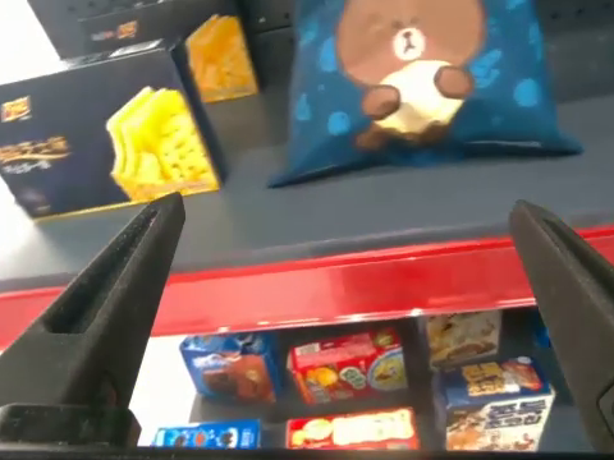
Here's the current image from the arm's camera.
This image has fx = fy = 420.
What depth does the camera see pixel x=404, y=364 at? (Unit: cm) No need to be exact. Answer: 61 cm.
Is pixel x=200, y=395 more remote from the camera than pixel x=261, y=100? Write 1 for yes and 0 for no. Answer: 1
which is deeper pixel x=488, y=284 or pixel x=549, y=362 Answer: Looks like pixel x=549, y=362.
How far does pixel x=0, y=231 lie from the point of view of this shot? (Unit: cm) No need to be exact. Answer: Its depth is about 35 cm.
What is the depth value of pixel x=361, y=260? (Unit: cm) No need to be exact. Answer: Around 24 cm.
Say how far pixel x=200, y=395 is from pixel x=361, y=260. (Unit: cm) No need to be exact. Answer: approx 52 cm
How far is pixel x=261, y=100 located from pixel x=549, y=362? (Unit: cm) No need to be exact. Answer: Straight line: 52 cm.
